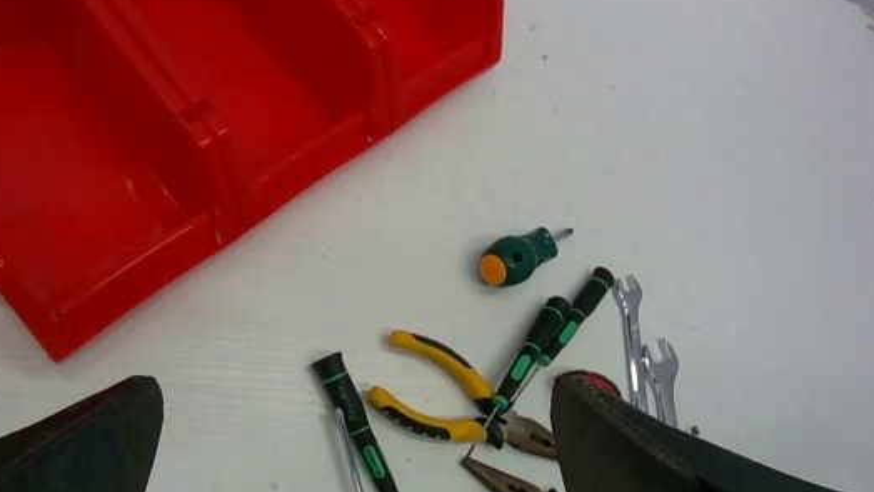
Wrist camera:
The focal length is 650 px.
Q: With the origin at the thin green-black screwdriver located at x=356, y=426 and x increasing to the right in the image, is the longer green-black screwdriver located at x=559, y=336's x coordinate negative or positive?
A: positive
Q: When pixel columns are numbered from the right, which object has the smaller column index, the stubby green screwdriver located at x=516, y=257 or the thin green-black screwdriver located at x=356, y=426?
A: the stubby green screwdriver
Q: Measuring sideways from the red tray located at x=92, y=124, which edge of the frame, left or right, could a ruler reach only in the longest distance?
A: right
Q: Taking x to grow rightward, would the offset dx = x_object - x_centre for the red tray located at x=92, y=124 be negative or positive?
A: negative
